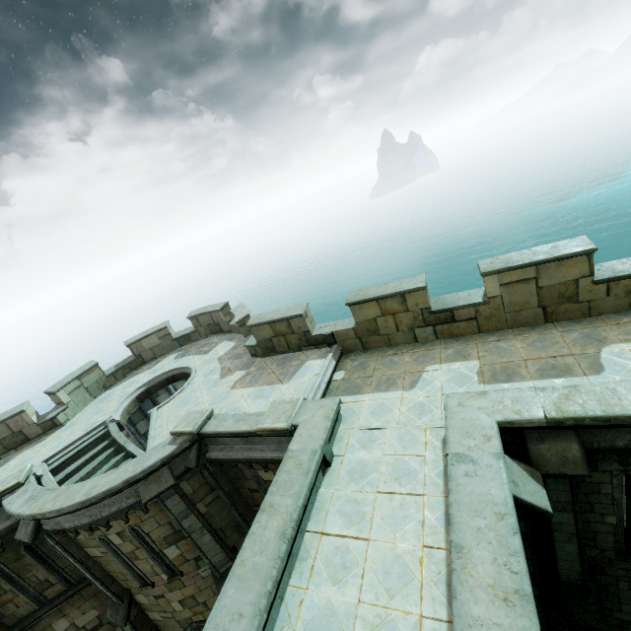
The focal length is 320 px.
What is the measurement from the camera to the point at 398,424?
7047 mm

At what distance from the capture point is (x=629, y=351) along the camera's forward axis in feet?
21.2

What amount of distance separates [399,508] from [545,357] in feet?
15.7

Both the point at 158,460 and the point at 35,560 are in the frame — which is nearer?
the point at 158,460

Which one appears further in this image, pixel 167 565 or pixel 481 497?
pixel 167 565

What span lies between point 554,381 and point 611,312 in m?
2.83

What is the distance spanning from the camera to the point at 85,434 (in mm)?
11758

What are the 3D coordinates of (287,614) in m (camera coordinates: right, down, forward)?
(-0.41, 4.39, 4.63)

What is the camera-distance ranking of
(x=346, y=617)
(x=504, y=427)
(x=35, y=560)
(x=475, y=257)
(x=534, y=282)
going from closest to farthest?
(x=346, y=617) → (x=504, y=427) → (x=534, y=282) → (x=35, y=560) → (x=475, y=257)

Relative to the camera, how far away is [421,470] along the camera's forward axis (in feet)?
19.1

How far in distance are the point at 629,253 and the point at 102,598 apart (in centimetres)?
7188

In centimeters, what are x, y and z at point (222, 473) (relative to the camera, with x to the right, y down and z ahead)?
(-289, 491, 978)

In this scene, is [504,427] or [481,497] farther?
[504,427]

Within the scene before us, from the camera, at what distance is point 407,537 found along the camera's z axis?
4.94m

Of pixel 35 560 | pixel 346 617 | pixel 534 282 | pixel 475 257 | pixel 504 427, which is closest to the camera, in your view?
pixel 346 617

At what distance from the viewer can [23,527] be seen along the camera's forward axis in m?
8.91

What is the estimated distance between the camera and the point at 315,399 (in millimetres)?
8023

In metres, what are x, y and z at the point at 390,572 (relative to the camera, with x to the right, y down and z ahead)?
(1.10, 3.76, 4.62)

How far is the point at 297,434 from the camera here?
7.15 meters

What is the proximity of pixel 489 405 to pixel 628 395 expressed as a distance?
1972 millimetres

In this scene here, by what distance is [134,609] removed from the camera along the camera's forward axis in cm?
1059

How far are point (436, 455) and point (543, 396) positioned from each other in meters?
2.17

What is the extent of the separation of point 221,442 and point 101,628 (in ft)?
33.7
